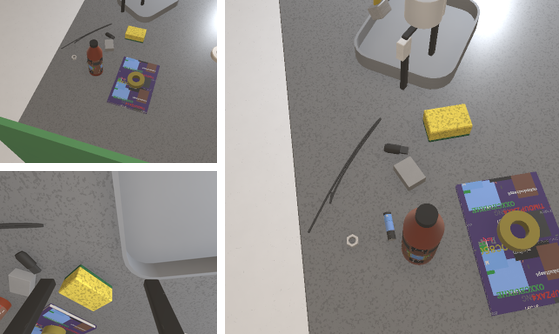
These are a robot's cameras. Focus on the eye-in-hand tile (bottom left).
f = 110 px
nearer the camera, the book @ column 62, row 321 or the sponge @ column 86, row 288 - the sponge
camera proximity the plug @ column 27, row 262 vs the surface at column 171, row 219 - the surface at column 171, row 219
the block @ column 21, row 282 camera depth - 21.0 cm
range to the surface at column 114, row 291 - 24.8 cm
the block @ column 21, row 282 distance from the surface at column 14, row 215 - 12.3 cm
